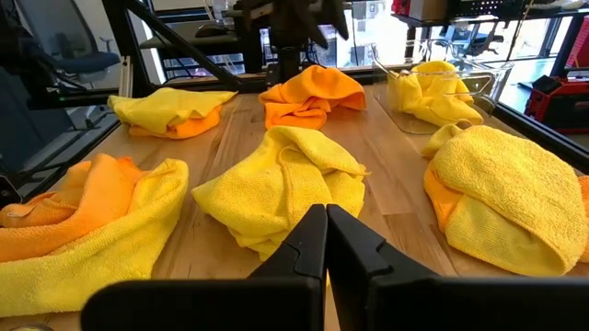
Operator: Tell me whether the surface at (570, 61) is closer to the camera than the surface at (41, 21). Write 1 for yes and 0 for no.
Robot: 0
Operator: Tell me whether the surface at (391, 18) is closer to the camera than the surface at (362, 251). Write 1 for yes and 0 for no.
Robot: 0
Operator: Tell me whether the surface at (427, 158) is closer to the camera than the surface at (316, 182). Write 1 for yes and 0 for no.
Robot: 0
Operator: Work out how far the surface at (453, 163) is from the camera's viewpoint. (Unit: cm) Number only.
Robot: 35.0
